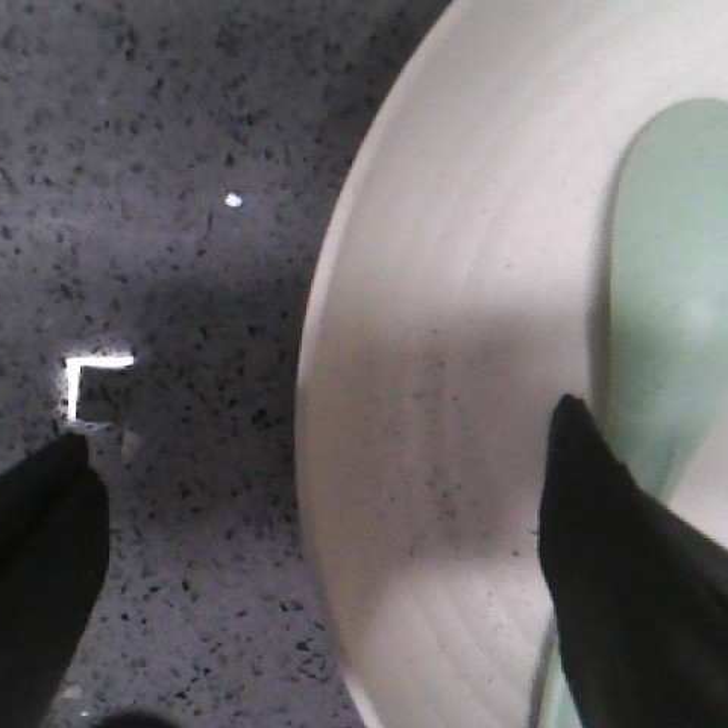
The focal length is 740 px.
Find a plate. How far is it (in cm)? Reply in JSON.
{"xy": [452, 319], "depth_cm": 15.3}
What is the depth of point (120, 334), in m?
0.153
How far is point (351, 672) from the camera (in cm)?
13.1
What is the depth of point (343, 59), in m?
0.149
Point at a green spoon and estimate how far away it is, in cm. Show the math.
Pixel: (701, 254)
Opposite edges: (684, 469), (715, 100)
Size in pixels = sqrt((715 - 684)^2 + (469 - 100)^2) = 370 px
Actual size ≈ 7.6 cm
Depth = focal length * actual size / size in pixels = 740 * 7.6 / 370 = 15.2 cm
